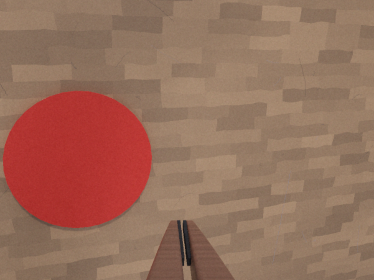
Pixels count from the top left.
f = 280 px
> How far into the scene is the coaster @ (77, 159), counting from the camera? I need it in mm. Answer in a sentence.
Along the camera's viewing axis, the coaster @ (77, 159) is 184 millimetres out.
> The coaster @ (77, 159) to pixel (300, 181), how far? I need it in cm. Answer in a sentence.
The estimated distance from pixel (300, 181) to the coaster @ (77, 159) is 19.1 centimetres.
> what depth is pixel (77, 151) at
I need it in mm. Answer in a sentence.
From the viewpoint of this photo, pixel (77, 151) is 183 millimetres away.
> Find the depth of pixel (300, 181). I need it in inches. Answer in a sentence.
Seen from the camera, pixel (300, 181) lies at a depth of 10.3 inches.
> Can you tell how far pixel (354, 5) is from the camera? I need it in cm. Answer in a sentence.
Relative to the camera, pixel (354, 5) sits at a depth of 23.8 centimetres.
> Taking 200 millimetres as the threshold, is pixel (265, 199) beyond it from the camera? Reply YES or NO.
YES.
